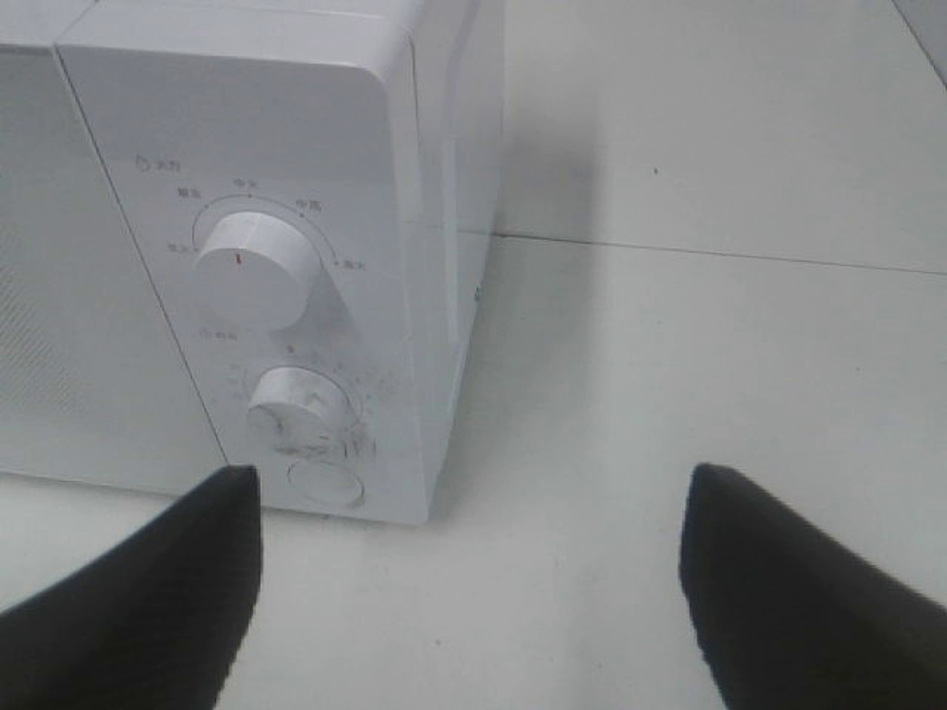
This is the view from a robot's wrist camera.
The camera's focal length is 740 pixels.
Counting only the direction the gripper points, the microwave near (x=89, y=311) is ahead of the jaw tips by 170 millimetres.
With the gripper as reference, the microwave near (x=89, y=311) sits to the left.
